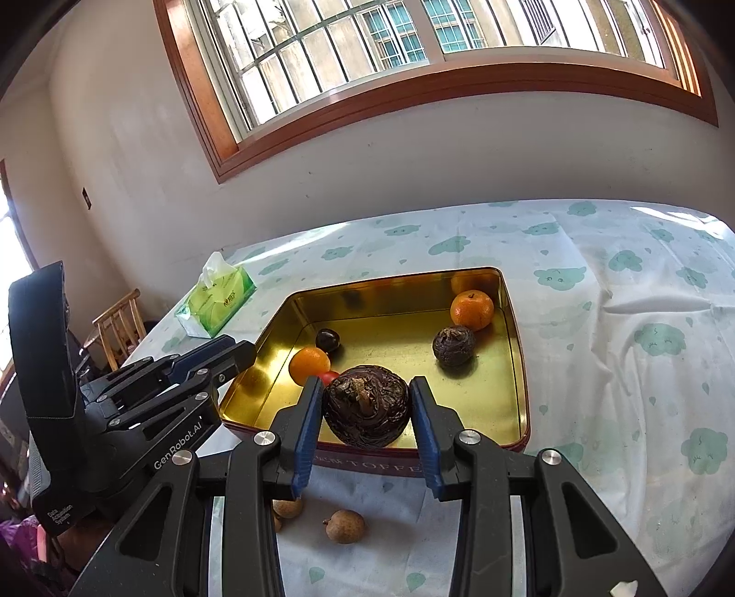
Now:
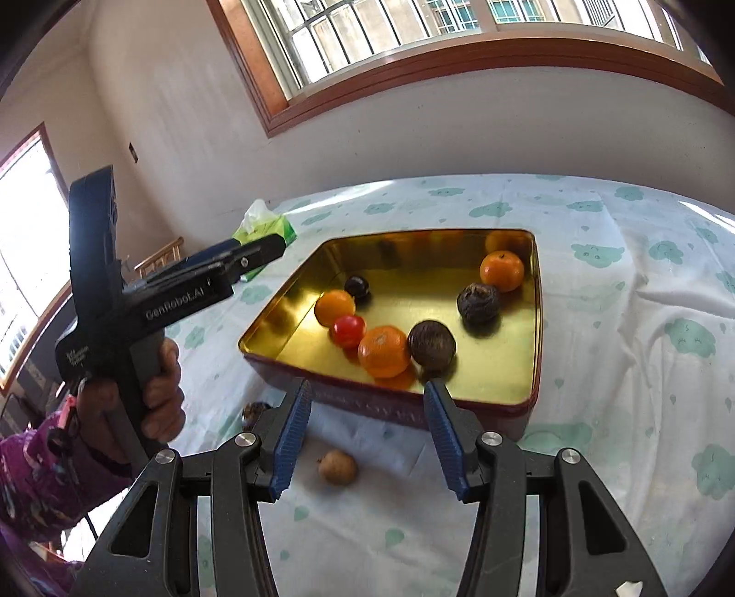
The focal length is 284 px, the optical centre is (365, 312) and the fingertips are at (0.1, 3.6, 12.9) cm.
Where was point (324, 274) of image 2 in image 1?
[292, 330]
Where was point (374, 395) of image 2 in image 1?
[368, 454]
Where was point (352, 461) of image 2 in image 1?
[359, 518]
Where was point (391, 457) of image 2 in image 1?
[395, 507]
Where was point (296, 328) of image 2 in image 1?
[272, 387]
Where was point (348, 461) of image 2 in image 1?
[355, 518]
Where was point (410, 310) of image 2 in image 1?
[385, 359]
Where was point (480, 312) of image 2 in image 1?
[457, 355]
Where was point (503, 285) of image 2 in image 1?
[475, 324]
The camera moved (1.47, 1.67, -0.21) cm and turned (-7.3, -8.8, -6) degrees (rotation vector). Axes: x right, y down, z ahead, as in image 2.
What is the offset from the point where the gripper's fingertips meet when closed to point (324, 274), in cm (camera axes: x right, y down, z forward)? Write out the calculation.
In image 1: (292, 330)
Lens distortion: small
Corrected for the turn = (292, 330) rotated by (7.3, 8.8, 6) degrees = (337, 288)
Disparity in y = 288 - 274 = 14 px
Pixels from centre = 288 - 312 = -24 px
Depth = (focal length × move down - pixels from centre × move ahead) / disparity = (284 × 1.67 - (-24) × (-0.21)) / 14 = (474.28 - 5.04) / 14 = 469.24 / 14 = 33.5 cm
Right of the camera ≈ -5.0 cm
Down from the camera ≈ -4.6 cm
From the fingertips = (right, down, depth) - fingertips = (-5.0, -4.6, 33.5) - (0.1, 3.6, 12.9) = (-5.1, -8.2, 20.6) cm
Would the fingertips close on that exact spot? no
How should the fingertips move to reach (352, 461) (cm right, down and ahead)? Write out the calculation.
In image 1: (359, 518)
Lens distortion: too large to triangulate
Estimated depth ≈ 16.0 cm
Right of the camera ≈ -0.8 cm
Down from the camera ≈ 9.3 cm
From the fingertips = (right, down, depth) - fingertips = (-0.8, 9.3, 16.0) - (0.1, 3.6, 12.9) = (-0.9, 5.7, 3.1) cm
Would the fingertips close on that exact spot? no
